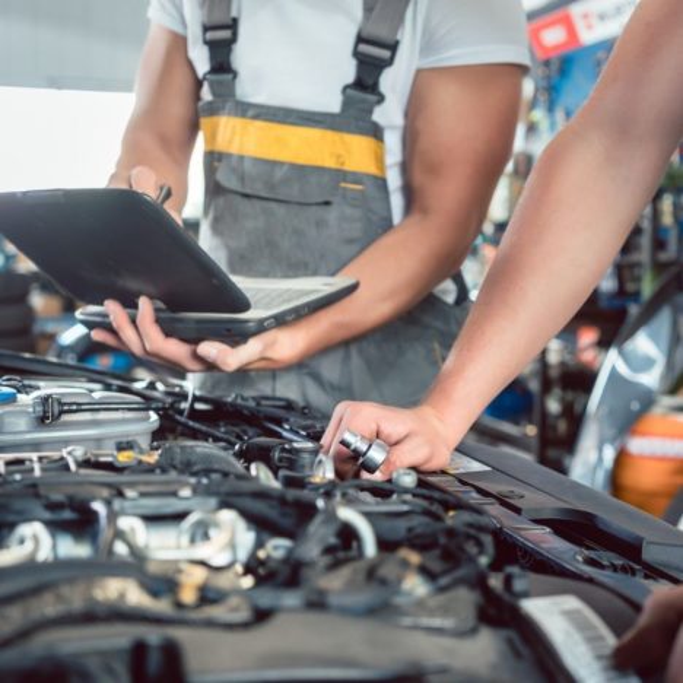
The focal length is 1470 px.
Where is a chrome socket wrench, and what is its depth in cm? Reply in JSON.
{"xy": [365, 450], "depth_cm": 137.6}
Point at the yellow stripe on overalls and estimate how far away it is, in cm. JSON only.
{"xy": [294, 145], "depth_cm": 201.2}
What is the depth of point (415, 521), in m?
1.167
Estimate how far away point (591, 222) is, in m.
1.591
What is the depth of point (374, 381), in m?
2.074
